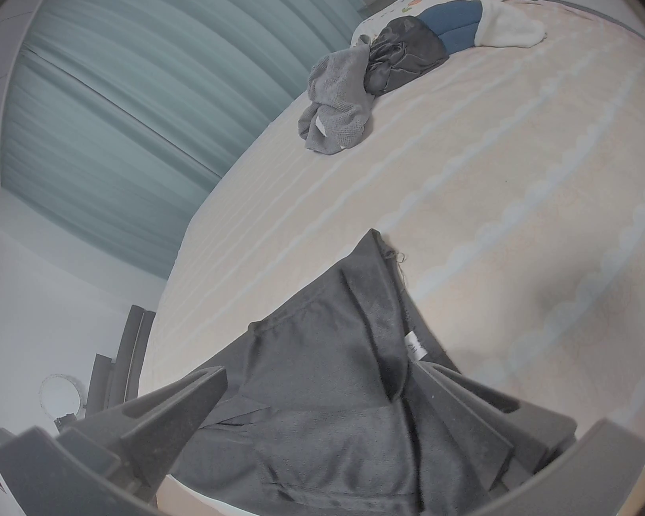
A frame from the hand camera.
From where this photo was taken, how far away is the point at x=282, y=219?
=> About 344 mm from the camera.
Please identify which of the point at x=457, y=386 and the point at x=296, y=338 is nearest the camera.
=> The point at x=457, y=386, by the look of it.
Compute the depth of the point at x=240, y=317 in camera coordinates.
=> 296 mm from the camera.
